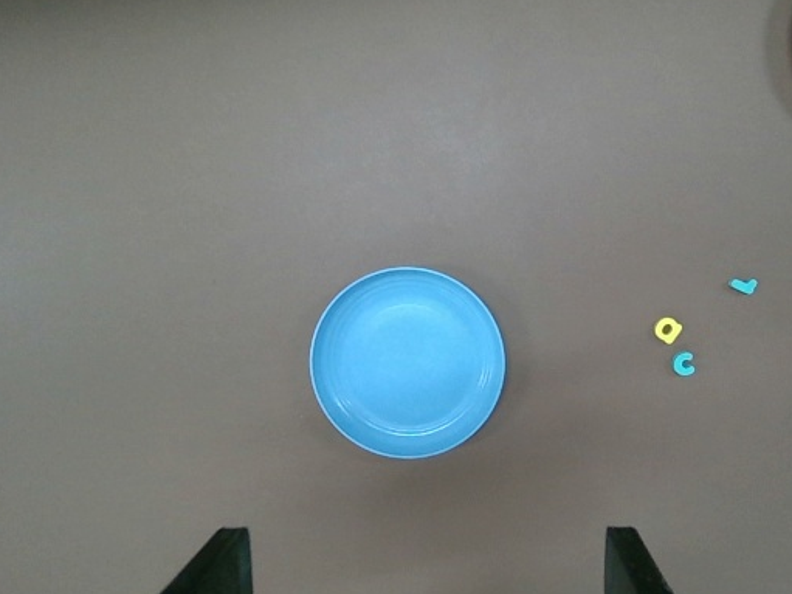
(1) the depth at the blue plate at pixel (406,360)?
A: 1339 mm B: 628 mm
Solution: B
(2) In the real world, how wide is the blue plate at pixel (406,360)?
A: 121 mm B: 198 mm C: 74 mm
Solution: B
